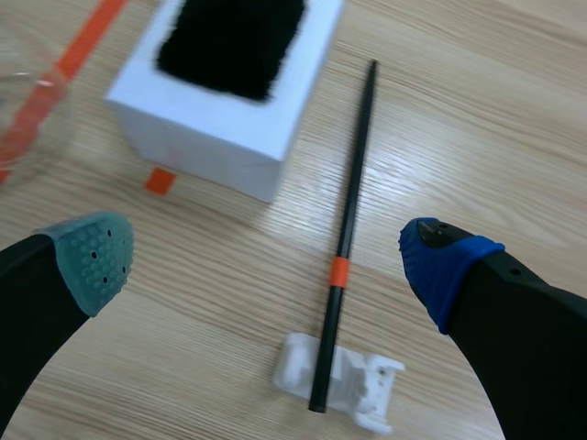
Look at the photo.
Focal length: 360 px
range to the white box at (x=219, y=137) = 21.1 cm
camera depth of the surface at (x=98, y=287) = 10.0 cm
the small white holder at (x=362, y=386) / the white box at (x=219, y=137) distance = 17.8 cm
